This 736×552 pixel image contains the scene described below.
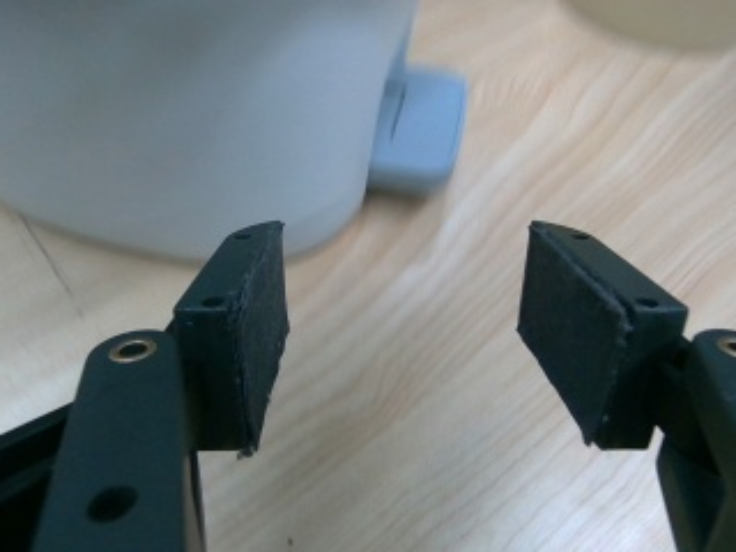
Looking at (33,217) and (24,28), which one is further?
(33,217)

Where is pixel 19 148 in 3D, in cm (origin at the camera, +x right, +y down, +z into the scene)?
(-11.3, -4.2, 16.2)

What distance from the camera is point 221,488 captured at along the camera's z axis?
0.156 meters

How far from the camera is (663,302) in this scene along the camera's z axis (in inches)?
2.99

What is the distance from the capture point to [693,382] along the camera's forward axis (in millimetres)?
69

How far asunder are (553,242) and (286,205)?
0.103 m

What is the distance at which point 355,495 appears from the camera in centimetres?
15.8

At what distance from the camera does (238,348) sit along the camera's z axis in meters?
0.077

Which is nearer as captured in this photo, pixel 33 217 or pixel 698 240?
pixel 33 217

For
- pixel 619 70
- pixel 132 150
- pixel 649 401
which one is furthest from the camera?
pixel 619 70

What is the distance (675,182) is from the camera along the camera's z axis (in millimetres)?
247

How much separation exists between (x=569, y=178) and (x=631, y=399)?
0.187 meters

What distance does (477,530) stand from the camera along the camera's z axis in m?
0.154

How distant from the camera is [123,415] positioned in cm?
6.1

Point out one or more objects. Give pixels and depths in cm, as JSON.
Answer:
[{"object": "pedal", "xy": [417, 127], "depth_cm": 21.2}]

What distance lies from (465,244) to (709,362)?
0.496 feet

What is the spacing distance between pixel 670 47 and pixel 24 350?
37.9 centimetres

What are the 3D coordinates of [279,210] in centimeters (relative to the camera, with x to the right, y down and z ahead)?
(-3.1, -2.3, 17.6)
